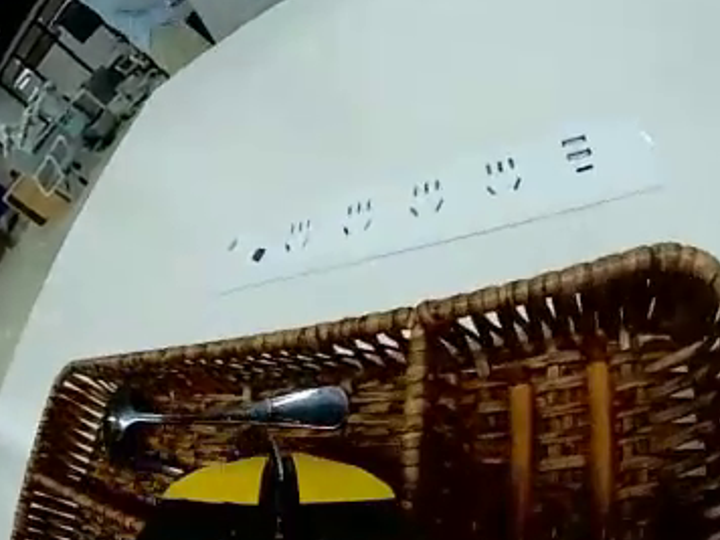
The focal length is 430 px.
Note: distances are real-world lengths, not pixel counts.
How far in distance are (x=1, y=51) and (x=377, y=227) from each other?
663.2 cm

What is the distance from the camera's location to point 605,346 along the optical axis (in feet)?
0.425

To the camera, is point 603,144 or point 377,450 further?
point 603,144

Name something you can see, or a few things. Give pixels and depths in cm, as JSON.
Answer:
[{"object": "spoon", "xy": [308, 407], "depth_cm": 17.3}]

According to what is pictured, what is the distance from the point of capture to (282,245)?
26.4 centimetres

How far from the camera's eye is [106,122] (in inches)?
161.01

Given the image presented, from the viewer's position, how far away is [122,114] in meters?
4.270

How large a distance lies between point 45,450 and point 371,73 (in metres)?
0.375

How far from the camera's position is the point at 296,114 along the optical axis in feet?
1.165

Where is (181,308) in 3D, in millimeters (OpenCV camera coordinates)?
(-128, 28, 287)

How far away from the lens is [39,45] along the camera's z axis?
12.711 feet

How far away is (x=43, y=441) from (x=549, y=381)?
0.951 feet

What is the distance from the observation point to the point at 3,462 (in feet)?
1.077

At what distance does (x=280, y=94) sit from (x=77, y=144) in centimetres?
414.7

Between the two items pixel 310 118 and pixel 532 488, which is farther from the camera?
pixel 310 118

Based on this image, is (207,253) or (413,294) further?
(207,253)

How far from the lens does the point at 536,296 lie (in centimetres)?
11.1

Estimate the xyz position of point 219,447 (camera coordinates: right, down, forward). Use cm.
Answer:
(-6.7, 9.0, 19.2)
